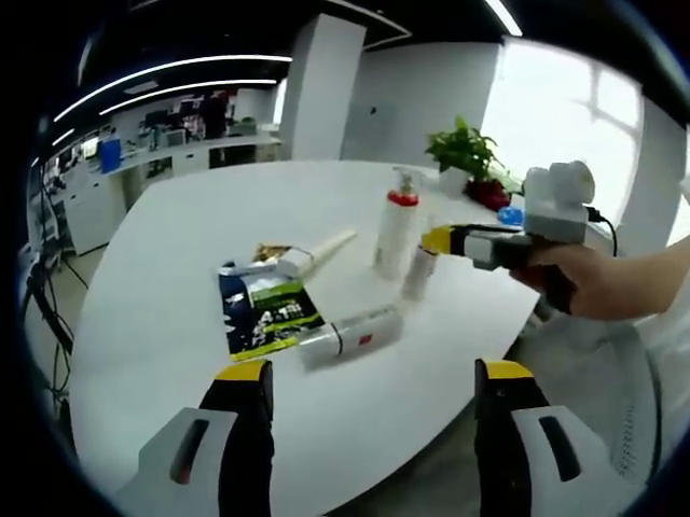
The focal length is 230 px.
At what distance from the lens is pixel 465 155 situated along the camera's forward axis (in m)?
0.83

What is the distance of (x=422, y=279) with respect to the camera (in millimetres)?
311

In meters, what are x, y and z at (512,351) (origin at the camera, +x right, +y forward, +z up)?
(0.211, 0.266, -0.125)

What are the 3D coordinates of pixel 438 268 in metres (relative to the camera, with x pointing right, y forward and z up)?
(0.131, 0.408, -0.006)

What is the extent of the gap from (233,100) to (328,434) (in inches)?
243.19

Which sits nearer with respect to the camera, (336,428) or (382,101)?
(336,428)

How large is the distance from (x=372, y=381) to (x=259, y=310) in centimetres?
15.6

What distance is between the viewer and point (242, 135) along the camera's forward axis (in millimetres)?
2550

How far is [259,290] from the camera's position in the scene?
279 millimetres

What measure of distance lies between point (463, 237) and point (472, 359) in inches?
5.97

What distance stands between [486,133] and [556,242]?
2439 mm

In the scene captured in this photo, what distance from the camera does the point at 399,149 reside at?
2736 millimetres

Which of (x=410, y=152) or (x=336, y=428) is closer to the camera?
(x=336, y=428)

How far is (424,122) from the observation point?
2331 mm

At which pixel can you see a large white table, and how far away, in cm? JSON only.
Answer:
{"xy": [194, 259], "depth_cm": 30.3}

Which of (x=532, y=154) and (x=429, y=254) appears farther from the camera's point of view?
(x=532, y=154)

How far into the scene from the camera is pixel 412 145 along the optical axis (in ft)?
8.46

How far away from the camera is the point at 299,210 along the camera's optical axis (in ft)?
1.70
